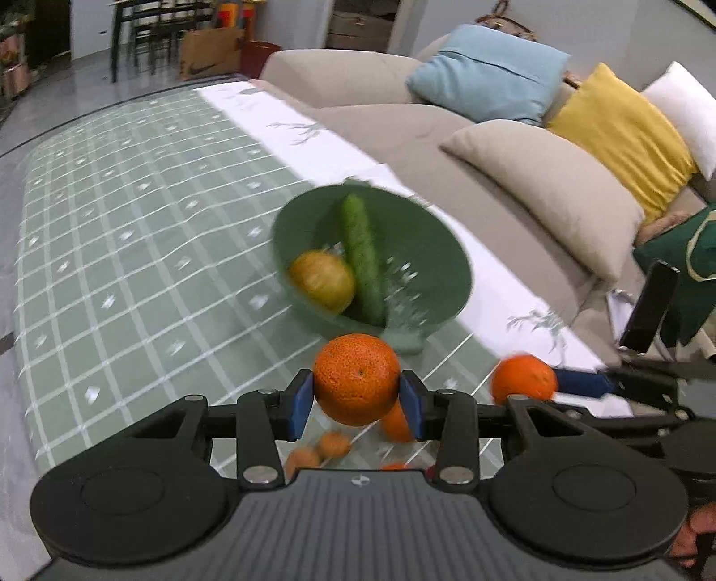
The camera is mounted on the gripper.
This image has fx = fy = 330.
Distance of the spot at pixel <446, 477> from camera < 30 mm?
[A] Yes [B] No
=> [B] No
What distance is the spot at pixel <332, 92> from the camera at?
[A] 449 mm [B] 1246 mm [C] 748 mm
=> [C] 748 mm
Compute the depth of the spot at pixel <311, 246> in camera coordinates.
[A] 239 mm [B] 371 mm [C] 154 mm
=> [B] 371 mm
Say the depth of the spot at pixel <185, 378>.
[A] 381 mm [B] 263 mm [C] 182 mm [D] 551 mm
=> [B] 263 mm
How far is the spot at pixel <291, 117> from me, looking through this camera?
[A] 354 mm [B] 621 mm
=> [B] 621 mm
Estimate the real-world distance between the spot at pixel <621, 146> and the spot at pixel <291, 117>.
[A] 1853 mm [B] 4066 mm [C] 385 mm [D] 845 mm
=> [D] 845 mm
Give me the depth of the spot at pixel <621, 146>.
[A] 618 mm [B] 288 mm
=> [A] 618 mm
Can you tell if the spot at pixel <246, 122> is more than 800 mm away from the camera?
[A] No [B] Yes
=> [A] No
